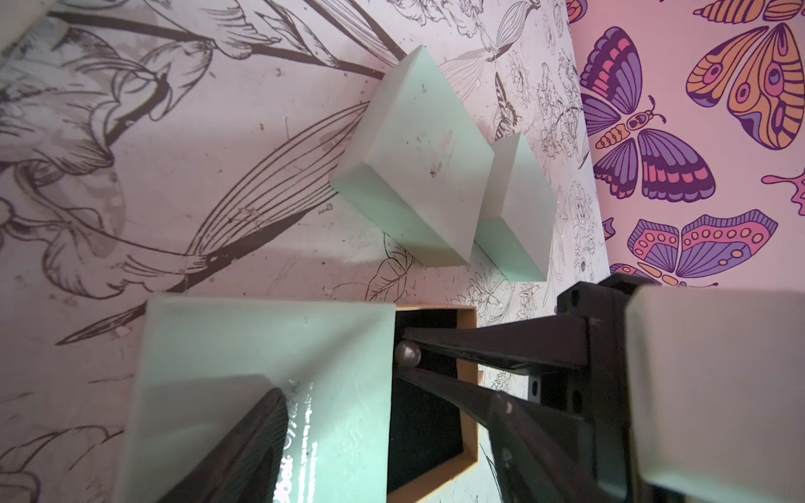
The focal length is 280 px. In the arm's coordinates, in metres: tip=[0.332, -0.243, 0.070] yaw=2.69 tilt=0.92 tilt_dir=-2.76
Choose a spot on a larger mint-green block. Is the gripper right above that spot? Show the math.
Larger mint-green block: at (412, 172)
Spot straight below the gripper: (347, 389)
Gap right in the picture ≈ 0.036 m
Gap up in the picture ≈ 0.095 m
Picture right, in the arm's axes = (cos(yaw), sin(yaw)) = (cos(2.69), sin(2.69)) = (-0.900, 0.436)
Picture up, in the arm's axes = (-sin(yaw), cos(yaw)) = (-0.436, -0.900)
Move = gap right × picture right + gap up × picture up = 0.036 × (-0.900, 0.436) + 0.095 × (-0.436, -0.900) = (-0.074, -0.070) m
New position = tip + move = (0.332, -0.243) + (-0.074, -0.070) = (0.258, -0.313) m
Distance to move = √((-0.074)² + (-0.070)²) = 0.102 m
Lined up (within 0.02 m)? 0.102 ≥ 0.02, so no
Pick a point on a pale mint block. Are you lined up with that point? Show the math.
Pale mint block: at (518, 210)
Spot straight below the gripper: (347, 389)
Gap right in the picture ≈ 0.159 m
Gap up in the picture ≈ 0.098 m
Picture right, in the arm's axes = (cos(yaw), sin(yaw)) = (cos(2.69), sin(2.69)) = (-0.900, 0.436)
Picture up, in the arm's axes = (-sin(yaw), cos(yaw)) = (-0.436, -0.900)
Move = gap right × picture right + gap up × picture up = 0.159 × (-0.900, 0.436) + 0.098 × (-0.436, -0.900) = (-0.186, -0.019) m
New position = tip + move = (0.332, -0.243) + (-0.186, -0.019) = (0.146, -0.262) m
Distance to move = √((-0.186)² + (-0.019)²) = 0.187 m
Lined up (within 0.02 m)? 0.187 ≥ 0.02, so no
